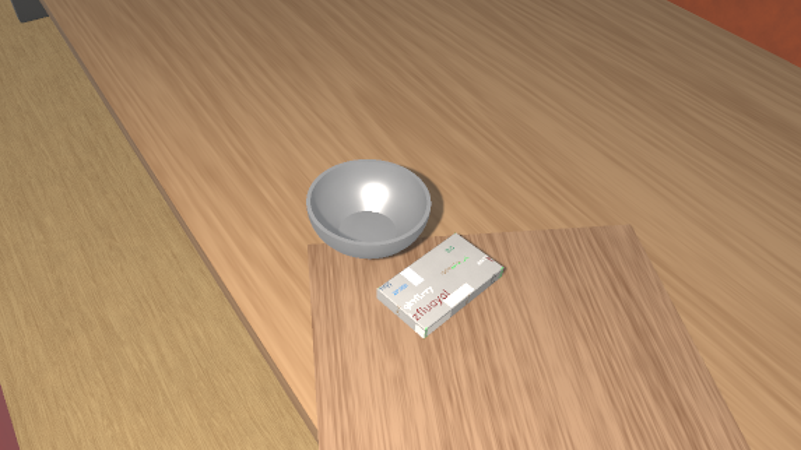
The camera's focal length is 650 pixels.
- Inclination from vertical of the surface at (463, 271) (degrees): 90
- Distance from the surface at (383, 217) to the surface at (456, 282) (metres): 0.103
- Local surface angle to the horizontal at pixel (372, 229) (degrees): 0
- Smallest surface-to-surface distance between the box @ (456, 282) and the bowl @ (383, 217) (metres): 0.015
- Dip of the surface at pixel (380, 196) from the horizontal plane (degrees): 45
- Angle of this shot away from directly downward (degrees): 44
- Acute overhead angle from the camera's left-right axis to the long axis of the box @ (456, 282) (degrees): 45
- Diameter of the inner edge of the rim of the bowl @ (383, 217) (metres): 0.102
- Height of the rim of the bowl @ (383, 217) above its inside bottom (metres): 0.040
